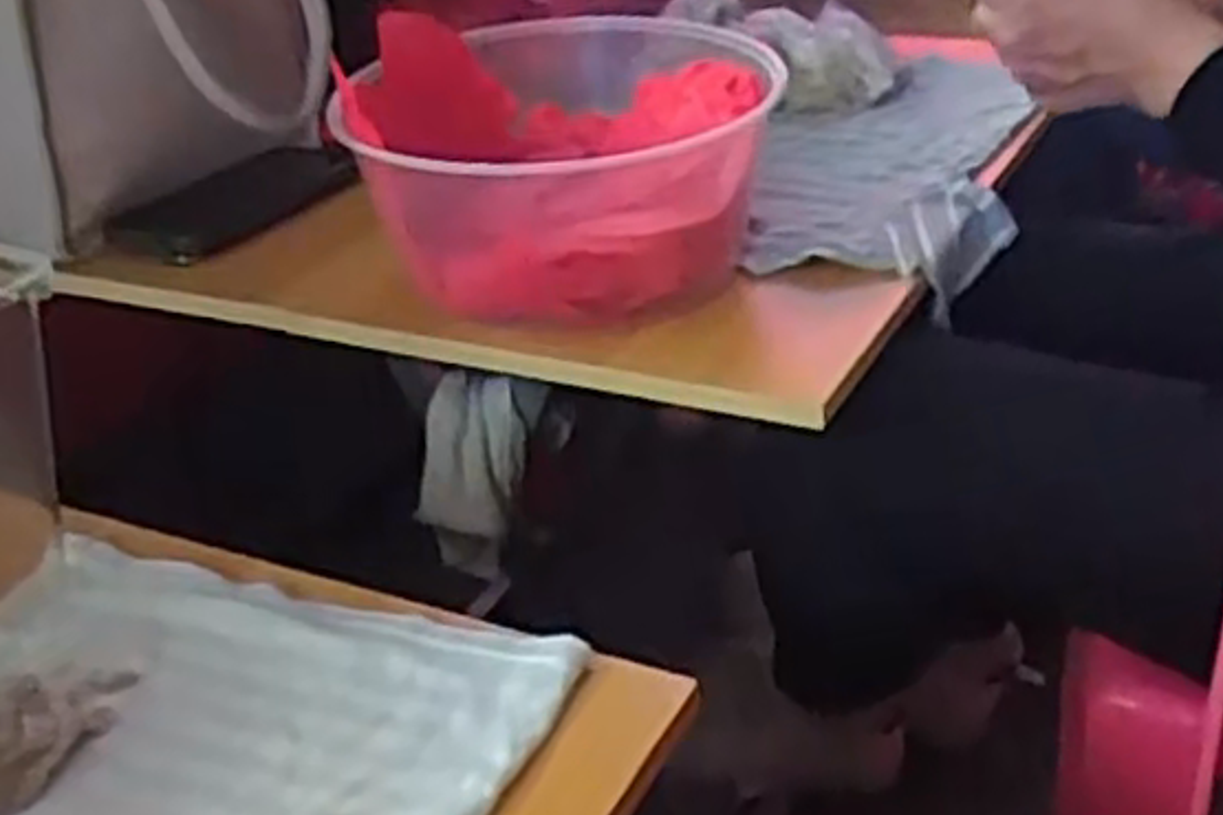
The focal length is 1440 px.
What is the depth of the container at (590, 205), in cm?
75.1
